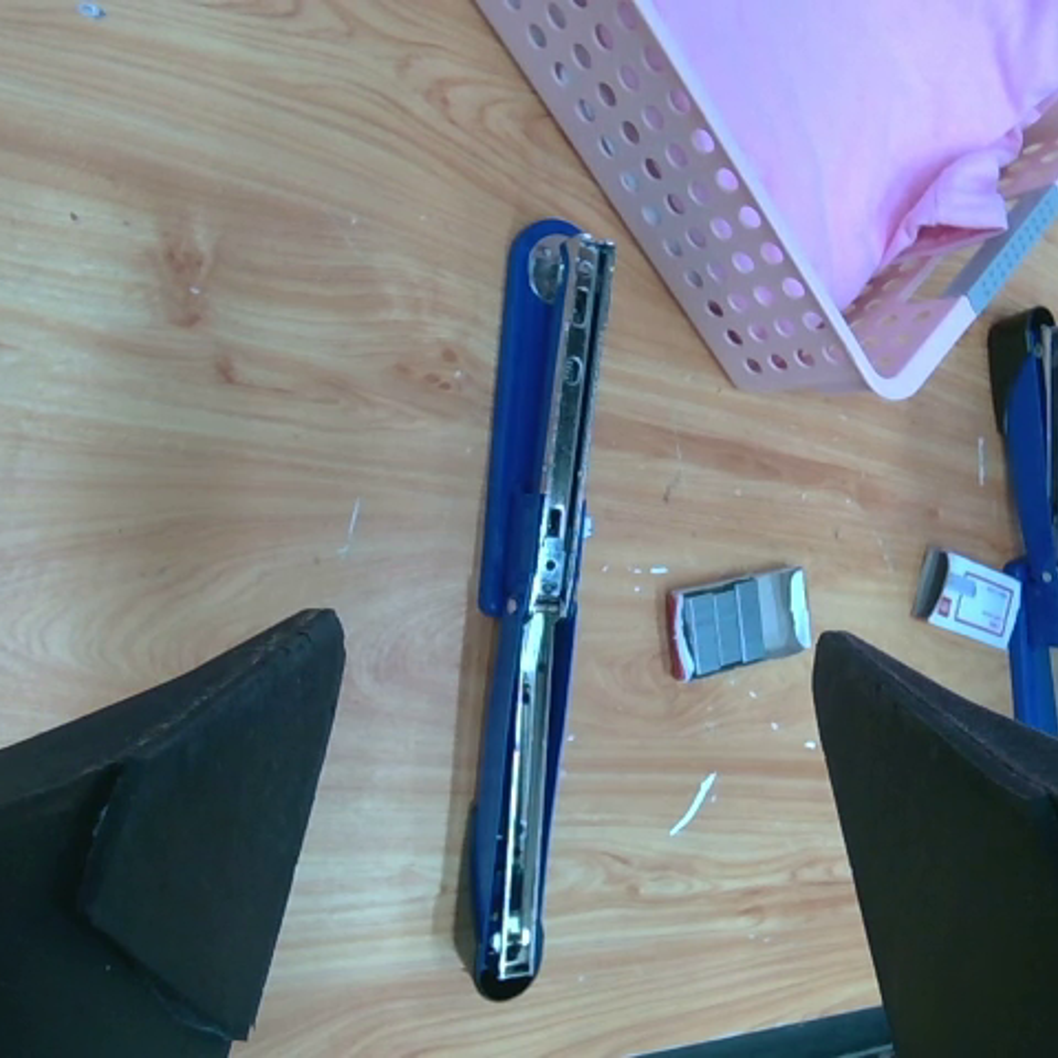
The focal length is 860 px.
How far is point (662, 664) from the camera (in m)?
0.371
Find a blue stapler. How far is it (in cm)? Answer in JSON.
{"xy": [560, 270], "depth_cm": 31.5}
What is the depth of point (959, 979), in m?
0.091
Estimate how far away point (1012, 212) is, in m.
0.357
